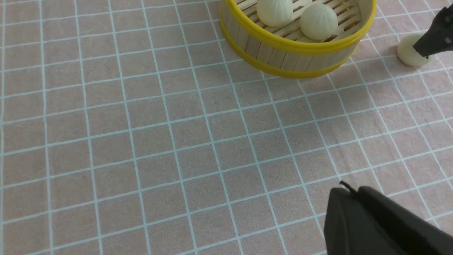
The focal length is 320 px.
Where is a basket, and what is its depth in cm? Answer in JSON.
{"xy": [276, 49], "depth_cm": 41.9}
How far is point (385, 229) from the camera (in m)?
0.091
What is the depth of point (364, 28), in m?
0.438
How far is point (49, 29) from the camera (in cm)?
44.7
